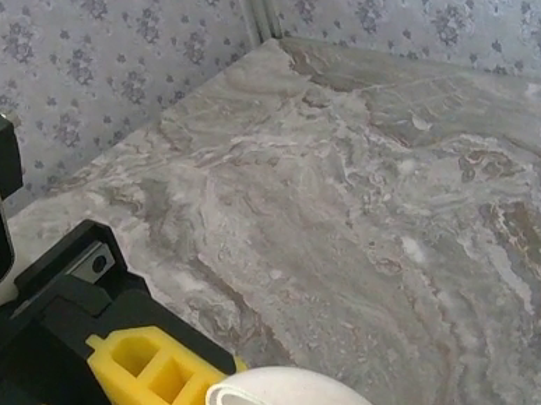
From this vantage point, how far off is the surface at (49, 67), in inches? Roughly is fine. 27 in
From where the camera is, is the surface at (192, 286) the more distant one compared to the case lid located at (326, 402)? yes
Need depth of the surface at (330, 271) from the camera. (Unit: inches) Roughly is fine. 18 in
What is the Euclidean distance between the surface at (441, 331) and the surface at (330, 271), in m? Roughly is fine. 0.10 m
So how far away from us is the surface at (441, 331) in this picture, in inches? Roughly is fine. 16 in
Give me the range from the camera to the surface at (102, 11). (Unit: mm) 715 mm
